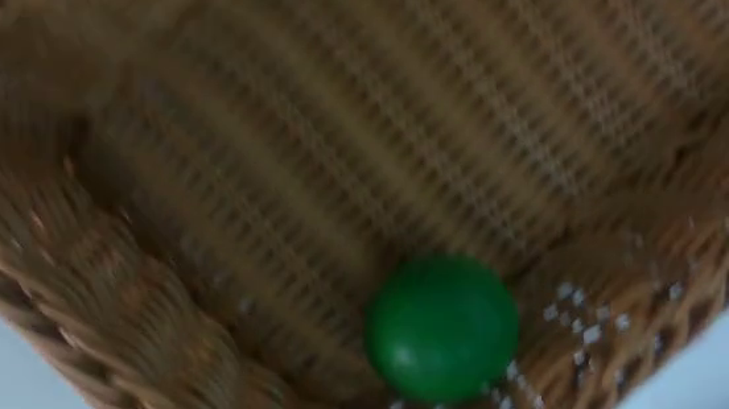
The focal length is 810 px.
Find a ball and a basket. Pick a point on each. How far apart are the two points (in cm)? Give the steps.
Ball: pixel (441, 329), depth: about 21.7 cm
Basket: pixel (123, 304), depth: about 22.9 cm
Gap in the image plane: about 8.8 cm
Depth gap = 22.9 - 21.7 = 1.2 cm
Distance = sqrt(gap in the image plane^2 + depth gap^2) = sqrt(8.8^2 + 1.2^2) = 8.9 cm
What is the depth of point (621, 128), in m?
0.254
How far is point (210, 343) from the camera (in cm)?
24.5
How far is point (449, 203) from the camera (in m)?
0.252
